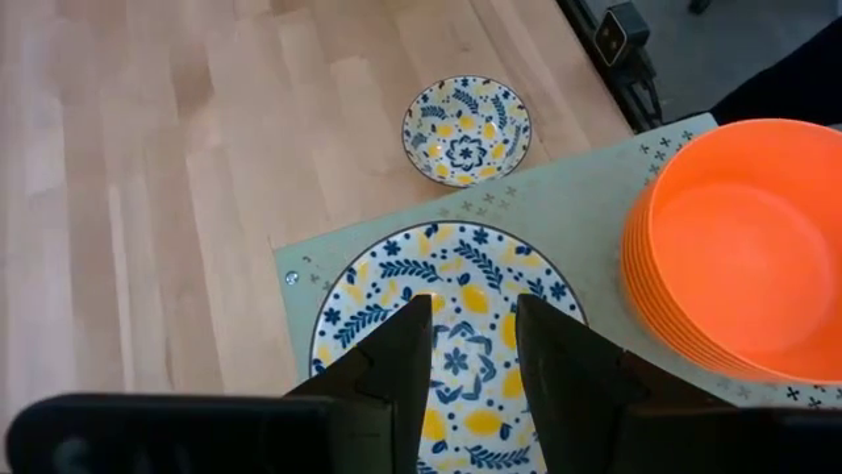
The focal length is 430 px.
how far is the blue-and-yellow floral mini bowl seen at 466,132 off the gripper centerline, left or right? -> Right: 32 millimeters.
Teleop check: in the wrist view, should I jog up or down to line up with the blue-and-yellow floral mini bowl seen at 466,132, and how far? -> Up: 10 millimeters.
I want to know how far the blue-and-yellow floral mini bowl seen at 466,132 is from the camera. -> 453 millimeters.
